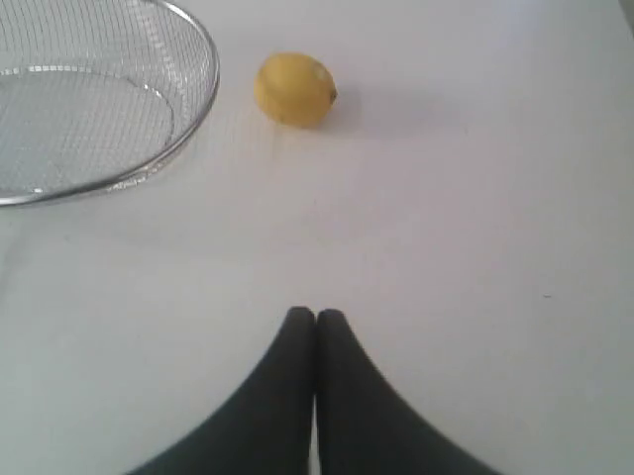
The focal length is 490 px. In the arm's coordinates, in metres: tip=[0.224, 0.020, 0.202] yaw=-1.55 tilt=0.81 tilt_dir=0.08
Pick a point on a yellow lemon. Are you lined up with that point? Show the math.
Yellow lemon: pixel (293, 89)
Spot straight below the gripper: (325, 412)
Offset right in the picture ≈ -0.024 m
Offset up in the picture ≈ 0.231 m
Picture right, in the arm's axes = (cos(yaw), sin(yaw)) = (cos(-1.55), sin(-1.55)) = (0.021, -1.000)
Picture up, in the arm's axes = (-sin(yaw), cos(yaw)) = (1.000, 0.021)
Move = offset right × picture right + offset up × picture up = -0.024 × (0.021, -1.000) + 0.231 × (1.000, 0.021) = (0.230, 0.029) m
Target = tip + move = (0.224, 0.020) + (0.230, 0.029) = (0.454, 0.049) m
Length of the move = √(0.230² + 0.029²) = 0.232 m
Lined up (within 0.02 m)? 0.232 ≥ 0.02, so no
